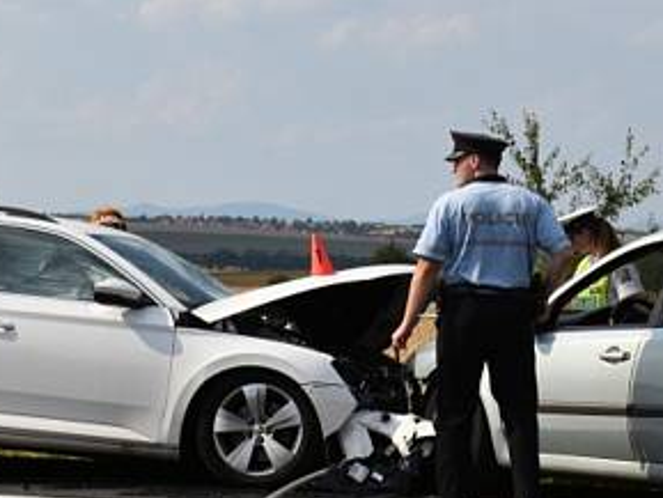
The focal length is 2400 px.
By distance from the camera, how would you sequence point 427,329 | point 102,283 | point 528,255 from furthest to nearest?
point 427,329, point 102,283, point 528,255

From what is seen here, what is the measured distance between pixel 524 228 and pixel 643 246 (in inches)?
39.1

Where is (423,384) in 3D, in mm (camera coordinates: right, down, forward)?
(512, 756, 13418)

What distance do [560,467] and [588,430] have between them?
1.10ft

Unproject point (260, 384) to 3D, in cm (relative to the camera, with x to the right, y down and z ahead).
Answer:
(-39, 75, 1332)

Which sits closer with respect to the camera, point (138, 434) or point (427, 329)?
point (138, 434)

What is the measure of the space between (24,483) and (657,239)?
401cm

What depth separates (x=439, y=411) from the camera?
11504 millimetres

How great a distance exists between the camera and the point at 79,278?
13.7 meters

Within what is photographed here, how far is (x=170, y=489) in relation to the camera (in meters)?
13.3

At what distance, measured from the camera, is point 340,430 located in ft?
43.6

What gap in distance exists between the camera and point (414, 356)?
13543 mm

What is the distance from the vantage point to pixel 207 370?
13.3 m

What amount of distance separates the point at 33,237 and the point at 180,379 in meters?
1.30

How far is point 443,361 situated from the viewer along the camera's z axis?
1149cm

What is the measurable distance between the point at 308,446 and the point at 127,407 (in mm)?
1043

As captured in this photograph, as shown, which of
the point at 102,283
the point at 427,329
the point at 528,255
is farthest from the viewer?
the point at 427,329

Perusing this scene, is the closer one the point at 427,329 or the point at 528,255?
the point at 528,255

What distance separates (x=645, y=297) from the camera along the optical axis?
1202 cm

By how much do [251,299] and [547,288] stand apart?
2.21 meters

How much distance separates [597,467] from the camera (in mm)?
11828

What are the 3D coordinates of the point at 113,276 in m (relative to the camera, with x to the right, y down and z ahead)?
(-1.24, 0.16, 13.70)
